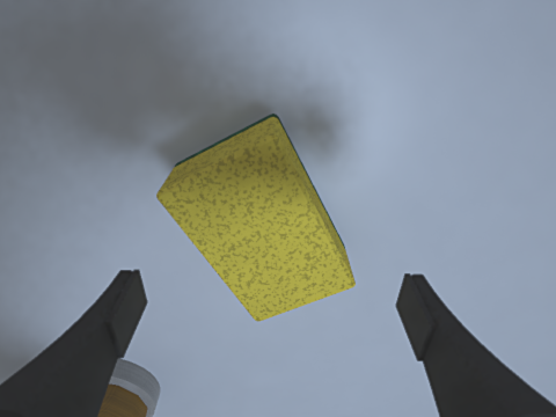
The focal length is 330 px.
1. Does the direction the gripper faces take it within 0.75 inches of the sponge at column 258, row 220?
Yes
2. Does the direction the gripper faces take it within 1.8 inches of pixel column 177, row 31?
No
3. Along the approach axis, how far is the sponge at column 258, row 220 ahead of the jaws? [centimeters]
About 5 centimeters
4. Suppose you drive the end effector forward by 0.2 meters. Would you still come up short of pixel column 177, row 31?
No
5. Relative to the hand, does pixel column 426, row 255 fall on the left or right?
Right
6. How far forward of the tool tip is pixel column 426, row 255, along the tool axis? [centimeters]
About 9 centimeters
